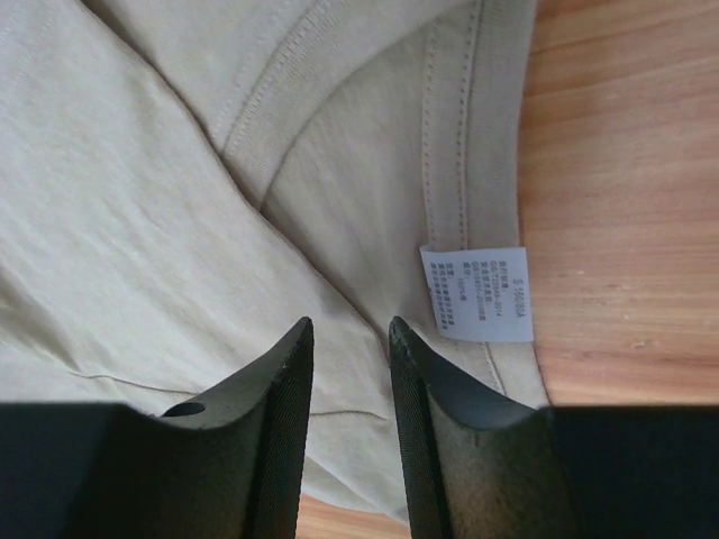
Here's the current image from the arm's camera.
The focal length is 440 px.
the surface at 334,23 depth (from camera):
105 millimeters
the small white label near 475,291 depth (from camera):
129 millimeters
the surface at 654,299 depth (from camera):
121 millimeters
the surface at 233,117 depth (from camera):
129 millimeters
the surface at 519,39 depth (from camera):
95 millimeters
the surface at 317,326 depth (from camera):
170 millimeters
